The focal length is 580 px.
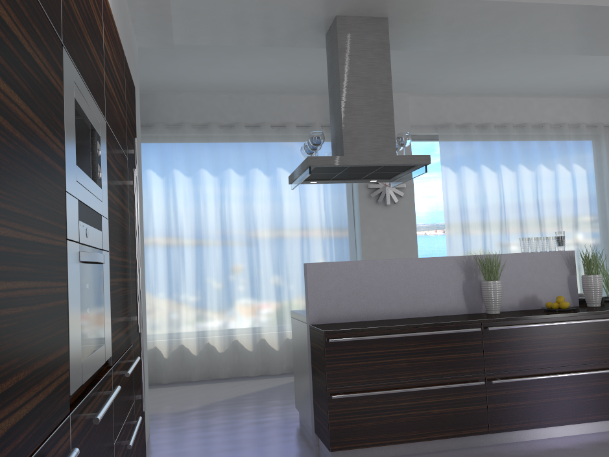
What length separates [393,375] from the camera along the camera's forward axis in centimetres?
376

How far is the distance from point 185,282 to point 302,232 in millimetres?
1559

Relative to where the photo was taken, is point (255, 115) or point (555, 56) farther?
point (255, 115)

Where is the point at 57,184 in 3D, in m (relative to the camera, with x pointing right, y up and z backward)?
(-0.63, 0.11, -1.46)

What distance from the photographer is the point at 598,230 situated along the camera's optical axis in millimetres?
8043

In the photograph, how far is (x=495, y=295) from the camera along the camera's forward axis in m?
4.24

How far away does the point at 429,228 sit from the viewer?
25.4 ft

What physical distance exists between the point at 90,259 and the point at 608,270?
7.26 meters

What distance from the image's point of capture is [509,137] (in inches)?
308

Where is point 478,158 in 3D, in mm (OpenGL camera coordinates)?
(2357, 941, -7768)

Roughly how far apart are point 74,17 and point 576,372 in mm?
3767

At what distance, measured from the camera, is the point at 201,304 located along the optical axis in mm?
6898

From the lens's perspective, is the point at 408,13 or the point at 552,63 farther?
the point at 552,63

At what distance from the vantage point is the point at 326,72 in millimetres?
6609

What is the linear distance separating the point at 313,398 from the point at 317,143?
191 centimetres

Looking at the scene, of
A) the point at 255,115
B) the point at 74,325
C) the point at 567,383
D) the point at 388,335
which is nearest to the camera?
the point at 74,325

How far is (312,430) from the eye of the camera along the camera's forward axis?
4153mm

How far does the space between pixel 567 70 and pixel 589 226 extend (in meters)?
2.27

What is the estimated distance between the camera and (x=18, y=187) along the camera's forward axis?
113 centimetres

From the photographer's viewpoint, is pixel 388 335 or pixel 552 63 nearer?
pixel 388 335

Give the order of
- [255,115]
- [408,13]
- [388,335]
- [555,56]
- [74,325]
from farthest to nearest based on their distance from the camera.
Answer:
[255,115] > [555,56] > [408,13] > [388,335] > [74,325]

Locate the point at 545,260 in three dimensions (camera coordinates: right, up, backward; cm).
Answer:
(191, -25, -455)

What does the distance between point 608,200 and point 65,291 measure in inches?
322
